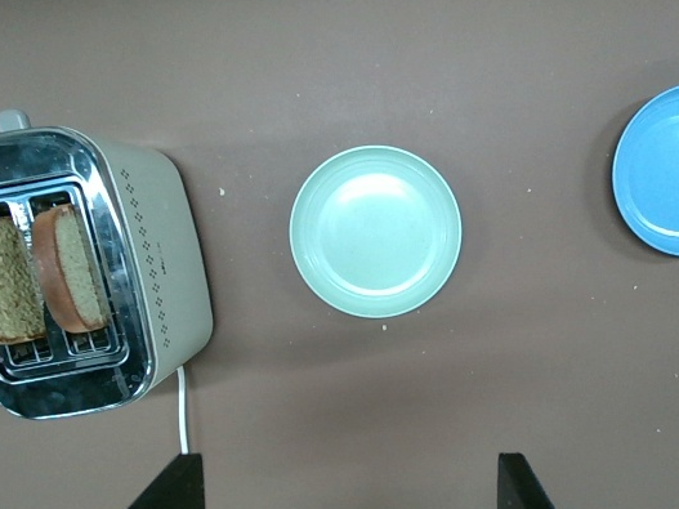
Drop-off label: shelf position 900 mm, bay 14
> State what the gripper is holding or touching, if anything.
The gripper isn't holding anything; its jaws are open and empty.
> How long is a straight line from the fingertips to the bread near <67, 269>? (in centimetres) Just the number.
33.6
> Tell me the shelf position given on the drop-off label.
The shelf position on the label is 900 mm.
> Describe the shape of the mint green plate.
The mint green plate is round.
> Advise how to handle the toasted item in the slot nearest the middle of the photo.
Grip gently to avoid crushing it.
